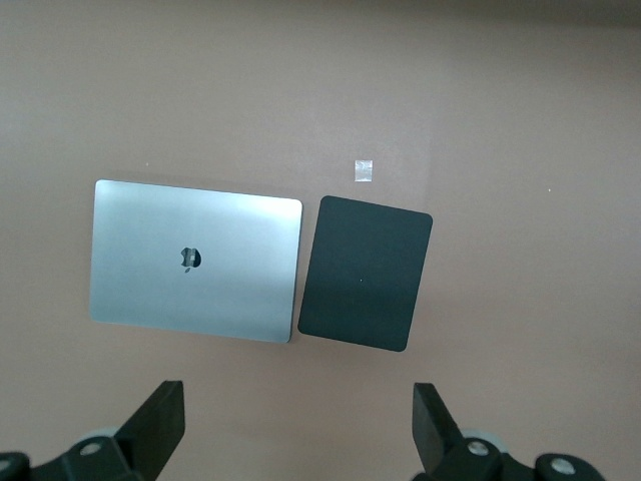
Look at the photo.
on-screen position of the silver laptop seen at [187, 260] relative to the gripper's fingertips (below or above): above
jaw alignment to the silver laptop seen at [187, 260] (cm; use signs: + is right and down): -18.7, -0.5
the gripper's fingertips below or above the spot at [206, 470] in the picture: above
